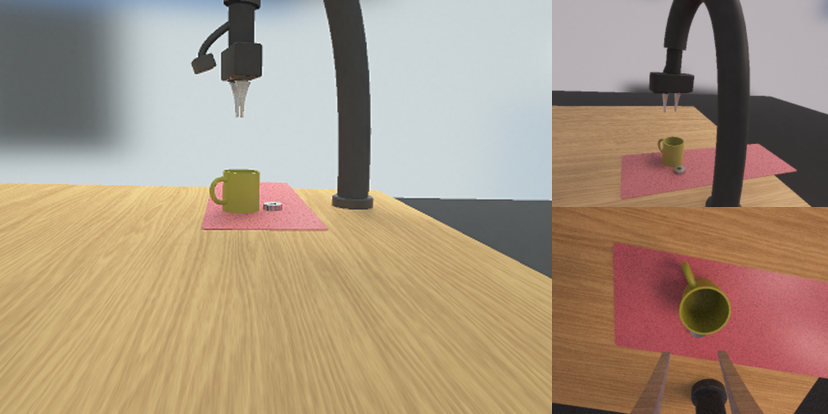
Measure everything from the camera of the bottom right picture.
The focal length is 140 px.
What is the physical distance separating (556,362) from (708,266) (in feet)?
1.367

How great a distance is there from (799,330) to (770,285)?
0.401 feet

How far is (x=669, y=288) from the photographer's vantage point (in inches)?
10.35

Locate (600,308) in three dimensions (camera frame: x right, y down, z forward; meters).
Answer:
(-0.182, -0.004, 0.282)

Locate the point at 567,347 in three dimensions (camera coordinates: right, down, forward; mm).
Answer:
(-279, 83, 316)

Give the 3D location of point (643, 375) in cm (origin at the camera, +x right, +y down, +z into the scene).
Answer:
(-11.4, 15.9, 34.2)

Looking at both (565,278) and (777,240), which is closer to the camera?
(777,240)

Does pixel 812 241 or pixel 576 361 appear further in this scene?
pixel 576 361

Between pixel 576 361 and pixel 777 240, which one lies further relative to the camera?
pixel 576 361

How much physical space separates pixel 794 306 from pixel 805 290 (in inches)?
1.33

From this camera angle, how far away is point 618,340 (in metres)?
0.306

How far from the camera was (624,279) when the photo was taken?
0.847 ft

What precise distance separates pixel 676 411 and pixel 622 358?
0.219 metres

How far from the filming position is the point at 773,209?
217 millimetres

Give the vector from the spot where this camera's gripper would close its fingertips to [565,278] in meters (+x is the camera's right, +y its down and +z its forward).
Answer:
(-0.237, -0.089, 0.165)

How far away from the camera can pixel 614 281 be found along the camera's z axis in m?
0.260

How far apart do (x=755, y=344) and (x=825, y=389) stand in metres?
1.590

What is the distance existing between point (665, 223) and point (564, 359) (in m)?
0.378

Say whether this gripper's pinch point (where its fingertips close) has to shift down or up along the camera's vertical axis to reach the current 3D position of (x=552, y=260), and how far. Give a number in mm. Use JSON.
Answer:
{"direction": "up", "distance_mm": 121}

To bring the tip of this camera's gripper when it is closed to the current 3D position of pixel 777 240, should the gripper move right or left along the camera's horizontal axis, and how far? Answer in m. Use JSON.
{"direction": "right", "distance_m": 0.143}

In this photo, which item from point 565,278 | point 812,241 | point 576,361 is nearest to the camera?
point 812,241

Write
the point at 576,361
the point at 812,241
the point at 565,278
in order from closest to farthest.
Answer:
the point at 812,241
the point at 565,278
the point at 576,361

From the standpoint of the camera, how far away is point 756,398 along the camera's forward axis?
36.5 centimetres

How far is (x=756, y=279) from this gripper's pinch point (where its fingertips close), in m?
0.216

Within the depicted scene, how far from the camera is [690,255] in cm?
24.3

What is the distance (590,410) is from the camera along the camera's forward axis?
1418 millimetres

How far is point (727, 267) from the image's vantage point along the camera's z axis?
248 millimetres
